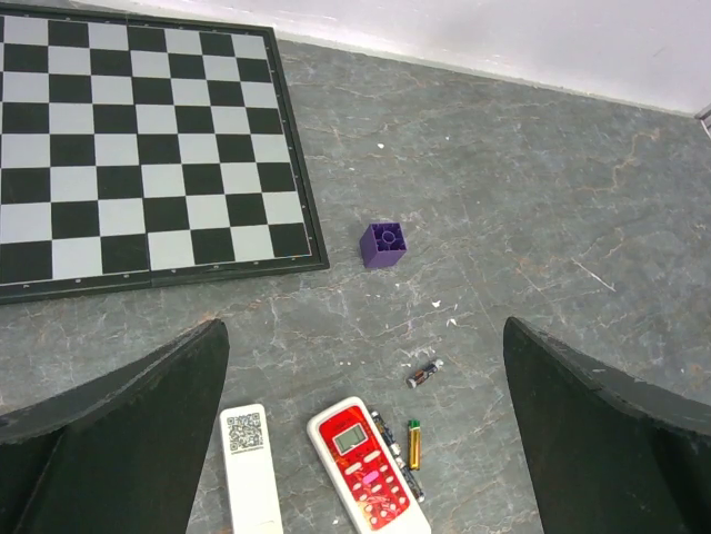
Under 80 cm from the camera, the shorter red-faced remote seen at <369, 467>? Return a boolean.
true
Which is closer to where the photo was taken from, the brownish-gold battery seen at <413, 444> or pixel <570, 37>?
the brownish-gold battery seen at <413, 444>
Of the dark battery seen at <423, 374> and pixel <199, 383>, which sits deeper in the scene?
the dark battery seen at <423, 374>
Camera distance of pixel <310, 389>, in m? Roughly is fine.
0.43 m
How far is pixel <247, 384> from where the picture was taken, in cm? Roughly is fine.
41 cm
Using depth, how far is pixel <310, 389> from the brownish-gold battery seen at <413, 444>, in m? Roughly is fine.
0.10 m
